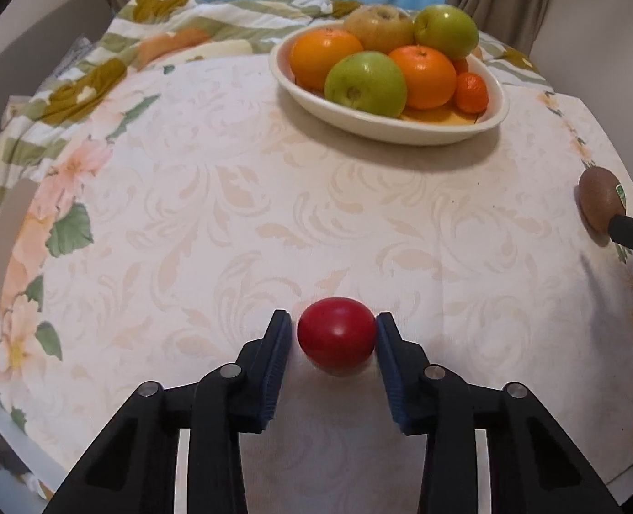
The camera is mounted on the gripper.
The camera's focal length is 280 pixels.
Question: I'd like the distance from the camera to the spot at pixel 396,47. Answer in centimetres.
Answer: 17.9 cm

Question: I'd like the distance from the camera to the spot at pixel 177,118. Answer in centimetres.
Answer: 20.1 cm

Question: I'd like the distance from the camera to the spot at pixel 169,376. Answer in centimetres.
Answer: 12.0 cm

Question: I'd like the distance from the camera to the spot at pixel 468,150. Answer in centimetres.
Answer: 17.9 cm

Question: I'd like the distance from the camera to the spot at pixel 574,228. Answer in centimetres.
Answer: 15.0 cm

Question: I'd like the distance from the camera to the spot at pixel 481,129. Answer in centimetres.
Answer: 14.1 cm

